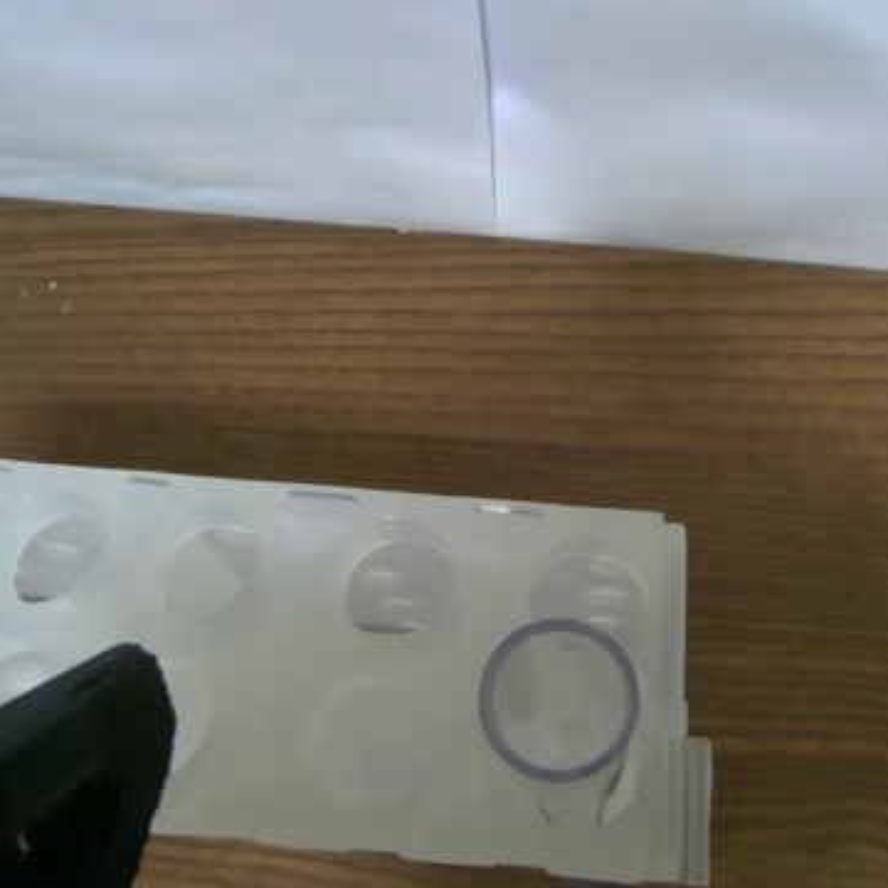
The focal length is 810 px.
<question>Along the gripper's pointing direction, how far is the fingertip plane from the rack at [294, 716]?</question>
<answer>Approx. 17 millimeters.</answer>
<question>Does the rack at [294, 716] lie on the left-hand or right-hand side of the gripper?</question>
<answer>Confirmed: left.</answer>
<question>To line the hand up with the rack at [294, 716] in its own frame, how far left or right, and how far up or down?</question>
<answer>It's 40 millimeters to the left and 22 millimeters down.</answer>
